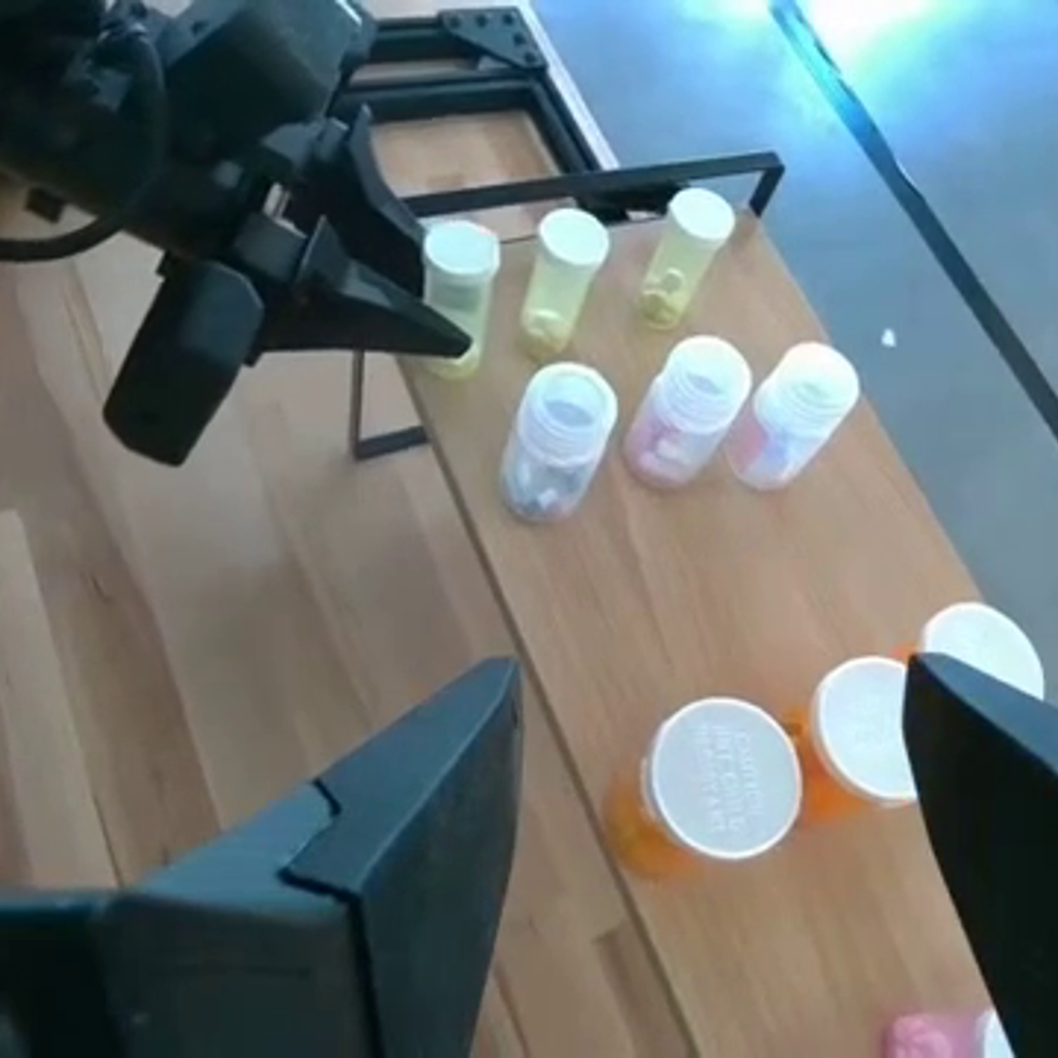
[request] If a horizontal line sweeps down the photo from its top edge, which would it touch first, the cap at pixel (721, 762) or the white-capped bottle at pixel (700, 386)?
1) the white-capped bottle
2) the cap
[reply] 1
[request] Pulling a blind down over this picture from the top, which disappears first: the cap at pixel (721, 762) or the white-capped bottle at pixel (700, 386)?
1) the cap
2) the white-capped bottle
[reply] 2
